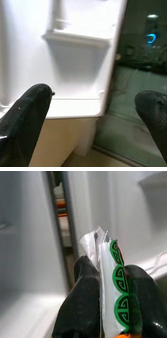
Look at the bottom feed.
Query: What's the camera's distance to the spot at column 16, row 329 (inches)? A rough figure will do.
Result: 14 inches.
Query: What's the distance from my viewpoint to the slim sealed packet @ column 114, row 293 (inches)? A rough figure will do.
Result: 3 inches.
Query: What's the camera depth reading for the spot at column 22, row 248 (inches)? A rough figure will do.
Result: 14 inches.
